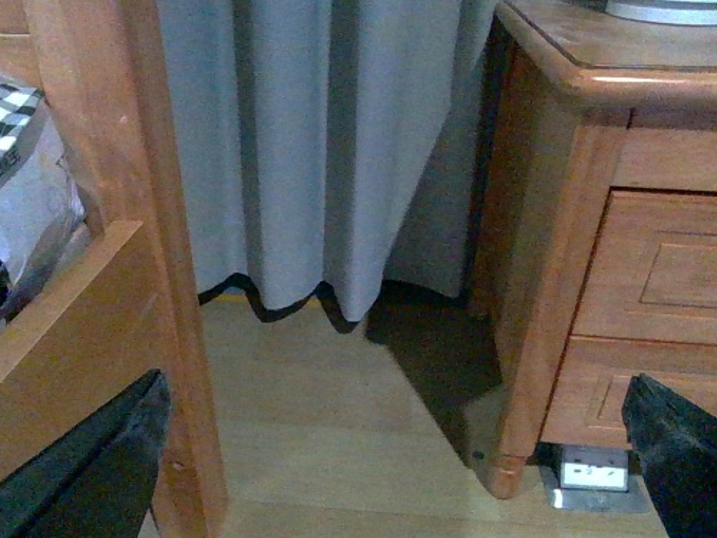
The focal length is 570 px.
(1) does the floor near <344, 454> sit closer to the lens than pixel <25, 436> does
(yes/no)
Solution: no
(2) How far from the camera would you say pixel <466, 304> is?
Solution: It's about 100.1 cm away.
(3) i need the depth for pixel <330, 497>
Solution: 67.4 cm, roughly.
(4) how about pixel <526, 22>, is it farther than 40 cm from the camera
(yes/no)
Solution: yes
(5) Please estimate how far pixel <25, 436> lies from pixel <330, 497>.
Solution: Close to 46.0 cm.
